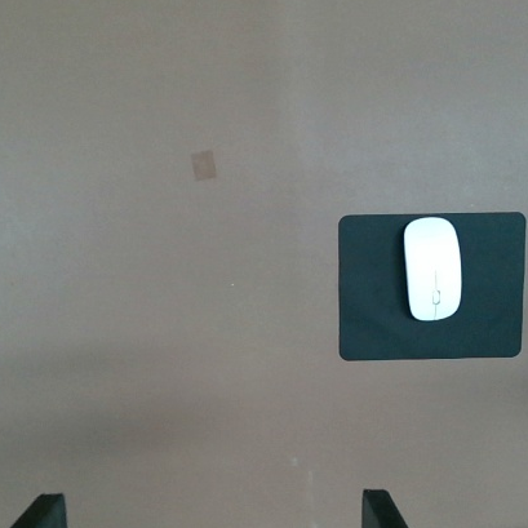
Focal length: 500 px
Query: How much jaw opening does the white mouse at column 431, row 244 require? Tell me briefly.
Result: About 5.9 cm.
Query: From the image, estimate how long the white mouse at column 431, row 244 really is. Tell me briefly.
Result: Roughly 11.3 cm.
